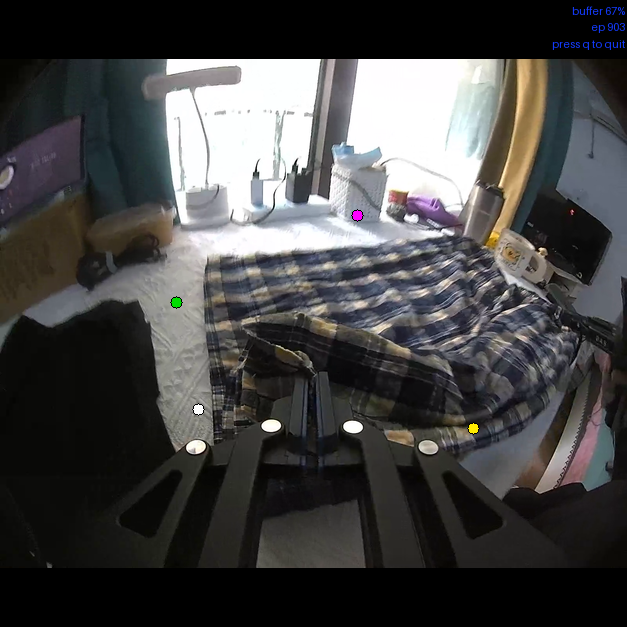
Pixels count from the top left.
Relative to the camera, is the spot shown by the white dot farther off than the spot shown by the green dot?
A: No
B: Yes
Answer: A: No
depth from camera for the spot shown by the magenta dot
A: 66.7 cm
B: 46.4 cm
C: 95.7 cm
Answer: B: 46.4 cm
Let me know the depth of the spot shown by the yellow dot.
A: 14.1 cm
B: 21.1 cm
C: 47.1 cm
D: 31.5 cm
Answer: A: 14.1 cm
